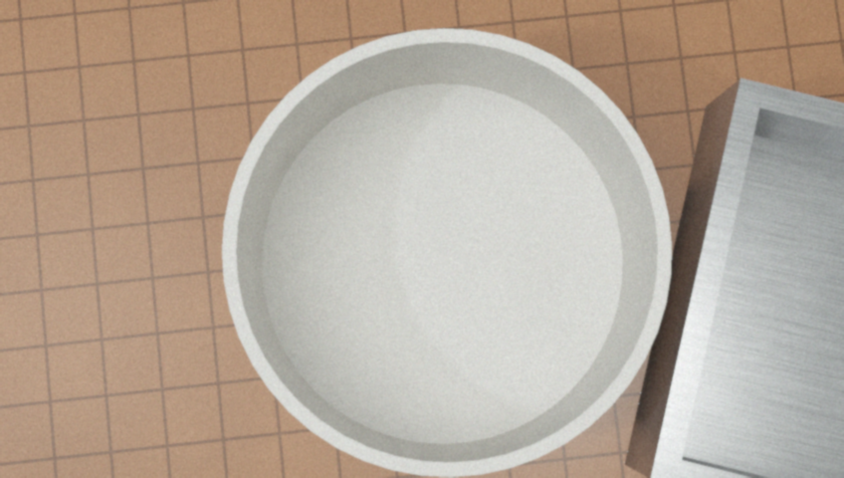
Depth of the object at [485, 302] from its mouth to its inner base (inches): 1.5
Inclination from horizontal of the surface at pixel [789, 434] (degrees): 0
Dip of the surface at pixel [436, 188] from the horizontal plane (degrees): 0
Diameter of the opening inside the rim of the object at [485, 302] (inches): 3.8
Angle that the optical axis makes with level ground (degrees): 85
